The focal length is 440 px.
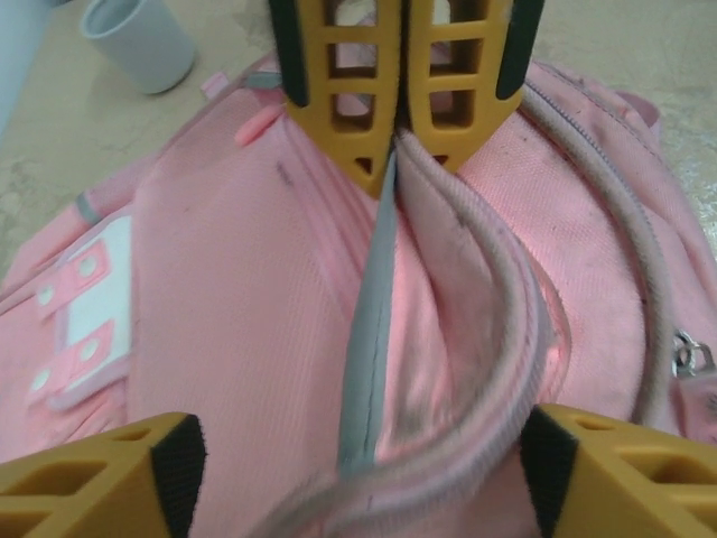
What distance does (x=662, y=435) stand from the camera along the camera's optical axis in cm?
7.3

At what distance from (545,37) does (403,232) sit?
303 mm

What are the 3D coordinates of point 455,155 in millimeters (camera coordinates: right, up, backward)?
(23, 26, -100)

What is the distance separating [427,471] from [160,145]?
16.64 inches

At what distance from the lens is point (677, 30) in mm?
290

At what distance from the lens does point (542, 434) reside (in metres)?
0.08

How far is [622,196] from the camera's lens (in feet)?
0.34

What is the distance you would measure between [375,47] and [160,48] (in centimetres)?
41.6

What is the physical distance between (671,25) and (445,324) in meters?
0.33

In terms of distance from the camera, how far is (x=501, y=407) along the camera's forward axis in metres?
0.08

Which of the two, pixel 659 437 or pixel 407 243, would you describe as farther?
pixel 407 243

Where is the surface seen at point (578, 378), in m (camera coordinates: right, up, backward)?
(0.050, -0.024, -0.096)

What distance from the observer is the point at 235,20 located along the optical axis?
1.507 ft

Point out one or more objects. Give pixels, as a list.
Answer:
- pale zip track (510, 315)

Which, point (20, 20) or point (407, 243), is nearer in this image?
point (407, 243)

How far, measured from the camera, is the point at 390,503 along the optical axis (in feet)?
0.25

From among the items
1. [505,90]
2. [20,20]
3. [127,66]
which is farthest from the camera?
[20,20]

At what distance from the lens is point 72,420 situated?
0.737ft
